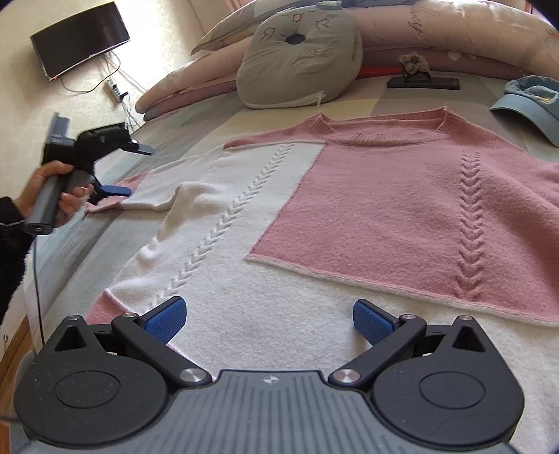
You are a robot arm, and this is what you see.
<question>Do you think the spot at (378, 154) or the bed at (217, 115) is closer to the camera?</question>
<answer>The spot at (378, 154)</answer>
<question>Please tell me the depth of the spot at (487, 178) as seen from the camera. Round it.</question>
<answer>Approx. 17 cm</answer>
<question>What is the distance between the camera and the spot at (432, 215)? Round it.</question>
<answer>Approx. 17 cm</answer>
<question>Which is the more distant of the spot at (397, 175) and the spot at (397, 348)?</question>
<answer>The spot at (397, 175)</answer>
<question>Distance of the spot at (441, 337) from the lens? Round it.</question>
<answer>Approx. 8 cm</answer>
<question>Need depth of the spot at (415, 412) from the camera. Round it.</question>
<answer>Approx. 4 cm</answer>
